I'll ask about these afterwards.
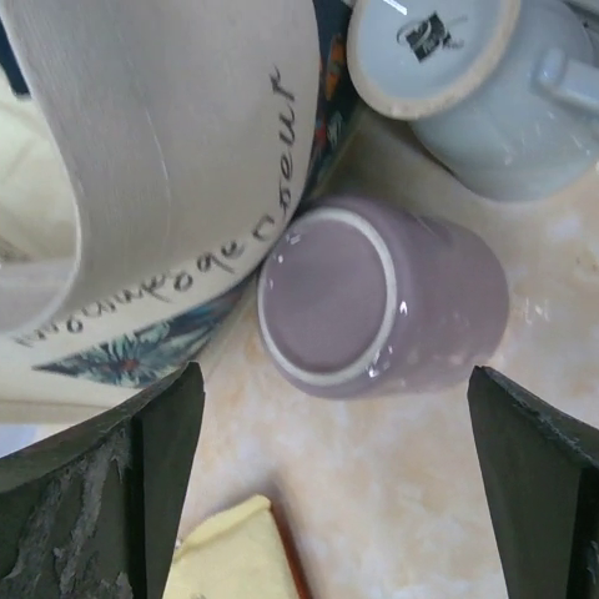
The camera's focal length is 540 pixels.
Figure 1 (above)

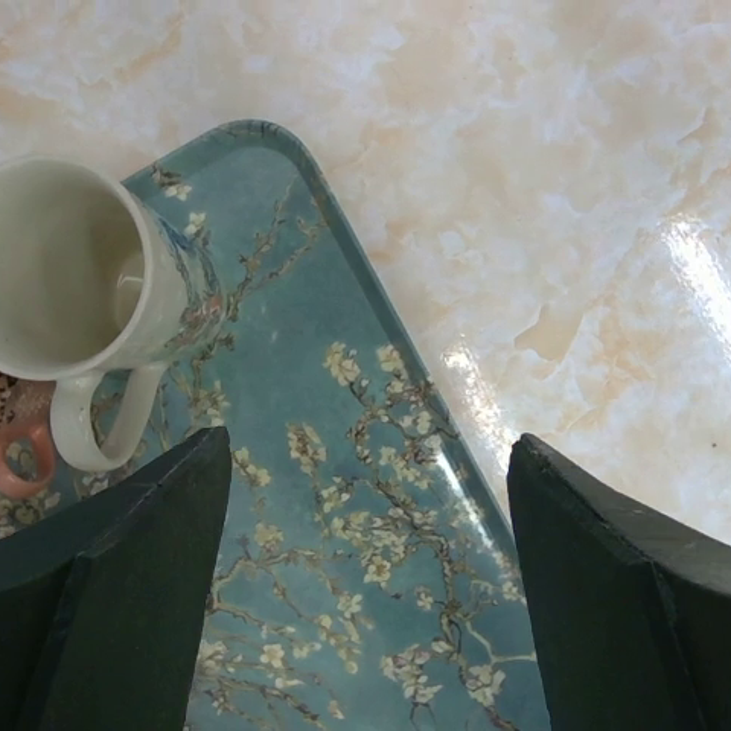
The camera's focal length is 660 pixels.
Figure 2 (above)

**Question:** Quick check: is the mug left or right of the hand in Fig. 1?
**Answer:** Right

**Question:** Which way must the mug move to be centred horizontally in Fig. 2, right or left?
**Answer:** Right

